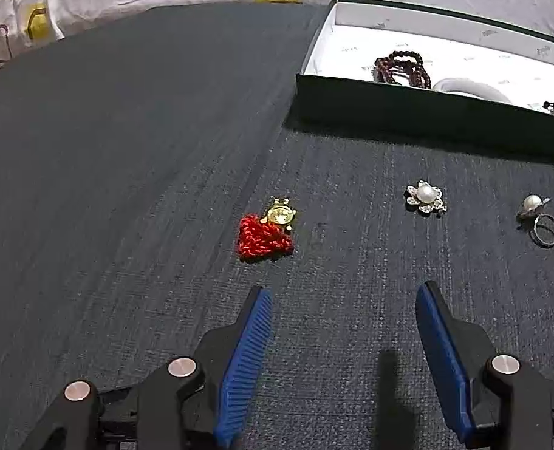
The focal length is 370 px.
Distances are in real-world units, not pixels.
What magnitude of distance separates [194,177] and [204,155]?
1.9 cm

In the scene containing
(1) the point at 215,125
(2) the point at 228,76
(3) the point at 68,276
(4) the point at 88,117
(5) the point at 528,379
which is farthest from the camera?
(2) the point at 228,76

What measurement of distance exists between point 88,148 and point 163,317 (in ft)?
0.497

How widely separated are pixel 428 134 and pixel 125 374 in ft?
0.712

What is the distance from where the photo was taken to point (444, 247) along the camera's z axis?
0.548ft

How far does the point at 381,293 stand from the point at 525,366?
0.291ft

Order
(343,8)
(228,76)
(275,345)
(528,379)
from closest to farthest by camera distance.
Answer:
(528,379), (275,345), (228,76), (343,8)

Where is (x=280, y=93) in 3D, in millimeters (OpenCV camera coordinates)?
(1, -98, 268)

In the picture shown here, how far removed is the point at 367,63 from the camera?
0.969 ft

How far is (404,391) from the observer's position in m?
0.125

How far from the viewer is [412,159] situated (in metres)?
0.211

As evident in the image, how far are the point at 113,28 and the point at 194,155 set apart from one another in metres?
0.372

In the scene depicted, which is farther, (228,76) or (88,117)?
(228,76)

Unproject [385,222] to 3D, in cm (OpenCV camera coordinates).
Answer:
(5.4, -0.1, 17.9)

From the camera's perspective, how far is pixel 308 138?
0.747ft

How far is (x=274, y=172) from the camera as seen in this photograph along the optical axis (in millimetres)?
208

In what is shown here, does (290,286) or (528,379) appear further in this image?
(290,286)

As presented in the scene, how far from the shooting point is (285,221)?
0.583 ft

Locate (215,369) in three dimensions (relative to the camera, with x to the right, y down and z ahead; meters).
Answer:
(-0.015, 0.034, 0.083)

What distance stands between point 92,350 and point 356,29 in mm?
376

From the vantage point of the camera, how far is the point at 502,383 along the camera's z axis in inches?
2.52

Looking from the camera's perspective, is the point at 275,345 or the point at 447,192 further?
the point at 447,192

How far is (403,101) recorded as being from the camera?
0.676 feet
